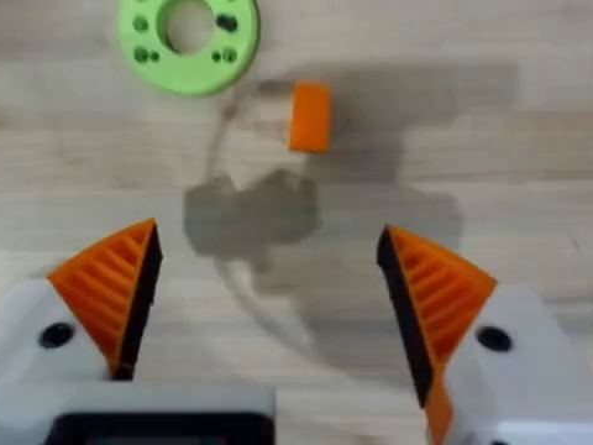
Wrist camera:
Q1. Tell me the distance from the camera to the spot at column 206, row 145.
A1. I'd say 0.312 m.

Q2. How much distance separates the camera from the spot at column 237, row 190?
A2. It's roughly 0.317 m from the lens.

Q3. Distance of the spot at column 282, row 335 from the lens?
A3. The depth is 0.338 m.

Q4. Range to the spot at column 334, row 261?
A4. 0.327 m or so.

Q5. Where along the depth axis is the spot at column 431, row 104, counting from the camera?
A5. The camera is 0.306 m from the spot at column 431, row 104.

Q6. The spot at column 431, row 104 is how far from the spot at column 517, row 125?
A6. My estimate is 0.058 m.

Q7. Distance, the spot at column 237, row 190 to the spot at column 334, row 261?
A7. 0.085 m or so.

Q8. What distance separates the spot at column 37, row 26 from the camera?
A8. 0.299 m, roughly.

